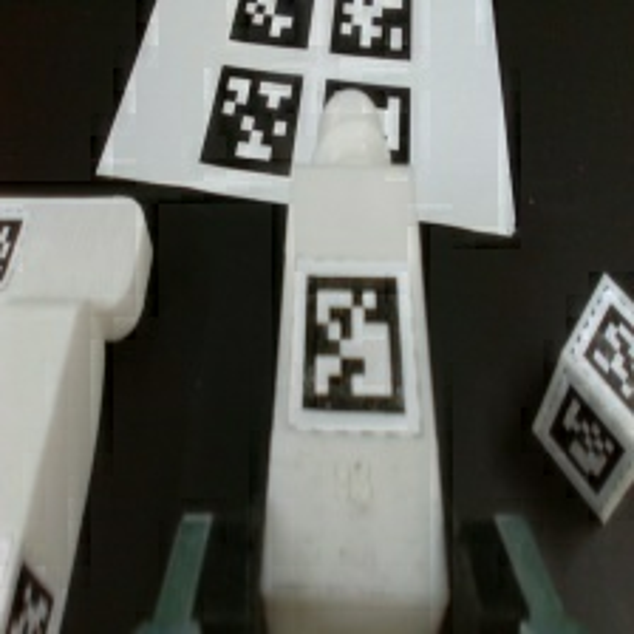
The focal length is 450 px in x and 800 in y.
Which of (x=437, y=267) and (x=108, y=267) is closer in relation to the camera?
(x=108, y=267)

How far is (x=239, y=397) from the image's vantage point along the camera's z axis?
18.4 centimetres

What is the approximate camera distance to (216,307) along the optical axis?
0.20 m

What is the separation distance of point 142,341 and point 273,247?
6.2 centimetres

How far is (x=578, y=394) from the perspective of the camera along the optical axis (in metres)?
0.15

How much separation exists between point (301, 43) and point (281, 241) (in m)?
0.09

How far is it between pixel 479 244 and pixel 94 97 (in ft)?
0.70

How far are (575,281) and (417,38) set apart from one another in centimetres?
12.2

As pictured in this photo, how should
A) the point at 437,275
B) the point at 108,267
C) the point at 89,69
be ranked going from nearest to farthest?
the point at 108,267 < the point at 437,275 < the point at 89,69

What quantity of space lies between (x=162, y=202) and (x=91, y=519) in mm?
94

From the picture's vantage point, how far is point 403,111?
246 mm

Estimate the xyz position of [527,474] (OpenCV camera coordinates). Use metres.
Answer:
(0.079, 0.035, 0.171)

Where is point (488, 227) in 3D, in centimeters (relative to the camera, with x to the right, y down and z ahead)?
(8.0, -2.3, 21.5)

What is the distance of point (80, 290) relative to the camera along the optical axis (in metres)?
0.18

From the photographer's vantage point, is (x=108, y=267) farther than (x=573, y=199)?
No

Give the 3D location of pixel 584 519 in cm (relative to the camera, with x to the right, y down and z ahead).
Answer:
(9.7, 4.3, 16.5)

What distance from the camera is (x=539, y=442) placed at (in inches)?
6.91

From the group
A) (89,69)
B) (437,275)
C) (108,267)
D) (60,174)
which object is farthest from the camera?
(89,69)

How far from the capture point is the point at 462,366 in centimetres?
18.8

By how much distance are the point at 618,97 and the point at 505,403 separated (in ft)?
0.47

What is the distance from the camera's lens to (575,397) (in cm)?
15.6

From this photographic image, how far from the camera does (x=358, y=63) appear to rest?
26.2 centimetres

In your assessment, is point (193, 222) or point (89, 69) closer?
point (193, 222)
